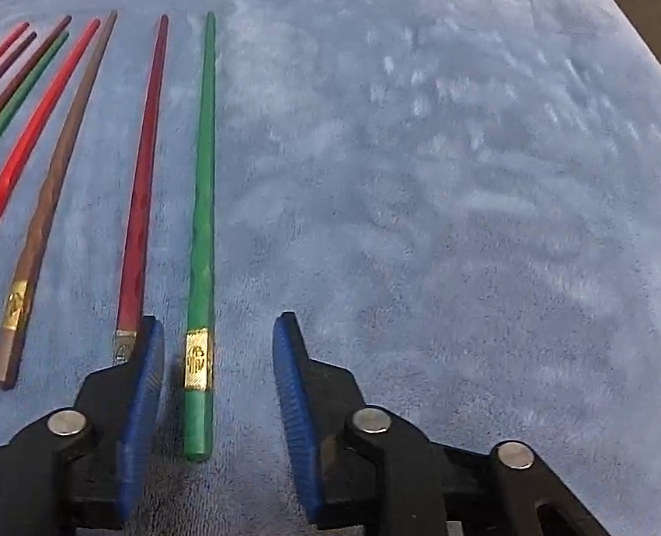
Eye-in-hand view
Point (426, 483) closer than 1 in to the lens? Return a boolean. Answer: False
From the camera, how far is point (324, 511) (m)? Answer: Approx. 0.070 m.
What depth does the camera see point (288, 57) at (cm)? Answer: Approx. 22.5 cm.
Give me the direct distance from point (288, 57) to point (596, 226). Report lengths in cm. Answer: Approx. 16.5 cm.
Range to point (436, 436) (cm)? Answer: Approx. 13.4 cm.
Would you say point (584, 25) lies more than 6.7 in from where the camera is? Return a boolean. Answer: True
